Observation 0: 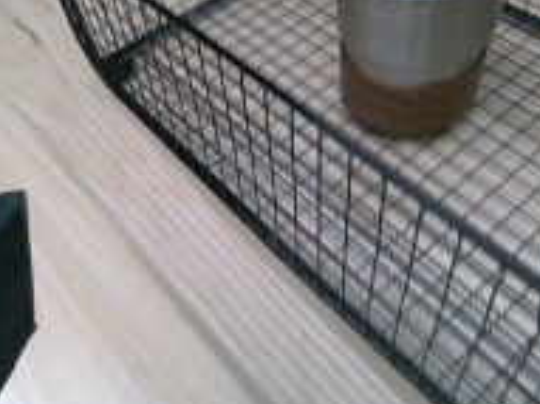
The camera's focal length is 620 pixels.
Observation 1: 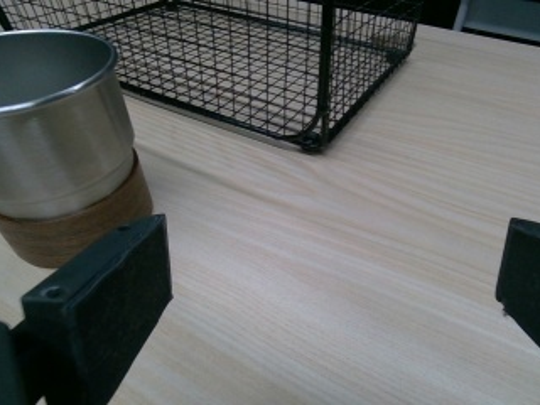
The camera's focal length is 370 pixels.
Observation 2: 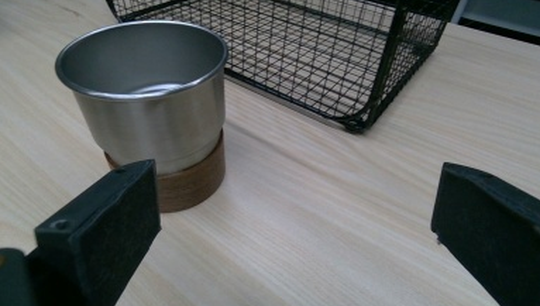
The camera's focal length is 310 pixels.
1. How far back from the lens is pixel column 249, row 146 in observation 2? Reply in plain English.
226 millimetres.
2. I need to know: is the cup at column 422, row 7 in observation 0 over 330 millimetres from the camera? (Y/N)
N
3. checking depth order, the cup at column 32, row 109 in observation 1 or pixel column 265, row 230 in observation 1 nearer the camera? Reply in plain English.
Going with the cup at column 32, row 109 in observation 1.
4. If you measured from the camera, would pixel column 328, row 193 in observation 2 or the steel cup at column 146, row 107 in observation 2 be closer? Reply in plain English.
The steel cup at column 146, row 107 in observation 2.
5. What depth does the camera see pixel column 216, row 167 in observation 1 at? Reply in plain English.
It's 236 millimetres away.
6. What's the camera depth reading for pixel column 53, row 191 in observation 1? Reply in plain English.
151 millimetres.
